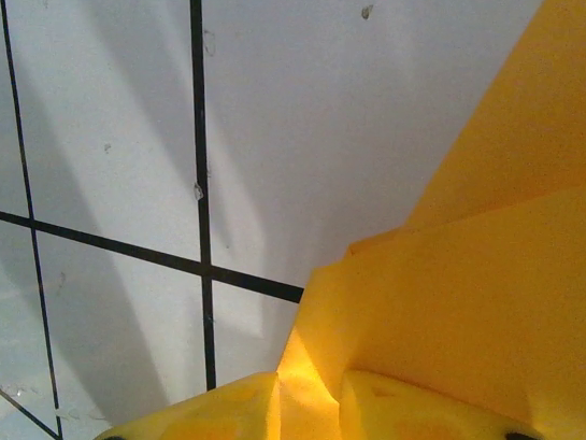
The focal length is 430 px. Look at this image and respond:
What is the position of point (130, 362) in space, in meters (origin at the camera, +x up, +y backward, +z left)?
(-0.048, -0.143, 0.055)

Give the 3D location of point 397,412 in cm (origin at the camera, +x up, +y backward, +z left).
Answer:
(-3.2, -6.9, -1.7)

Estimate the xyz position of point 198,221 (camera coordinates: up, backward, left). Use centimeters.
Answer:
(0.0, -11.2, 2.5)

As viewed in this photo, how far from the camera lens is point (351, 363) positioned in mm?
85

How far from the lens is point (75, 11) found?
0.130 meters

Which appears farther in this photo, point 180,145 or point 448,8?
point 180,145

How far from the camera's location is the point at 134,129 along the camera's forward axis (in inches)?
4.78

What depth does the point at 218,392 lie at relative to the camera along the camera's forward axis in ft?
0.259

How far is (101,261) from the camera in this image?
0.144 meters

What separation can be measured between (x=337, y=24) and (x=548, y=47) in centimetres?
3.7

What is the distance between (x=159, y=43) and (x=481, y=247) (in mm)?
92

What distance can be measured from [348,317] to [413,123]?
39 mm

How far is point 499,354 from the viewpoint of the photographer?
0.066 m

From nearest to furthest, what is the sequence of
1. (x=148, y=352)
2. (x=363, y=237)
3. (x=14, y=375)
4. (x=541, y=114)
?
(x=541, y=114) → (x=363, y=237) → (x=148, y=352) → (x=14, y=375)

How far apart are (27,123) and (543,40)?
0.167 metres

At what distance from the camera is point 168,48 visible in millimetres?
109

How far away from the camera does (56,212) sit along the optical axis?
0.514 feet

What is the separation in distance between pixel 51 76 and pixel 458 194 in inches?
5.42

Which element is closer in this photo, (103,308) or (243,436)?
(243,436)

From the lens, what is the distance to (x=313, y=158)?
8.8 cm

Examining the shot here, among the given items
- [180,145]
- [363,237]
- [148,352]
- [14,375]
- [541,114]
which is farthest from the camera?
[14,375]

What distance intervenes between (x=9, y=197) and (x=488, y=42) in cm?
18.8

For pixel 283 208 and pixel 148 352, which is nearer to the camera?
pixel 283 208
